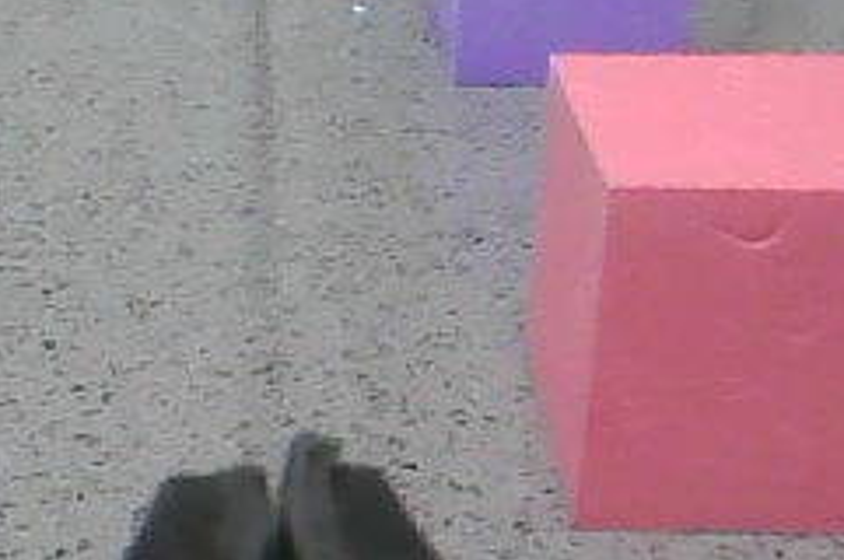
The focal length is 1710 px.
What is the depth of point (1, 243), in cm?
36.9
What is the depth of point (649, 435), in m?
0.265
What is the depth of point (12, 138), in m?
0.424
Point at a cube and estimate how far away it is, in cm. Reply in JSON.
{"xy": [768, 264], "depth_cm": 25.2}
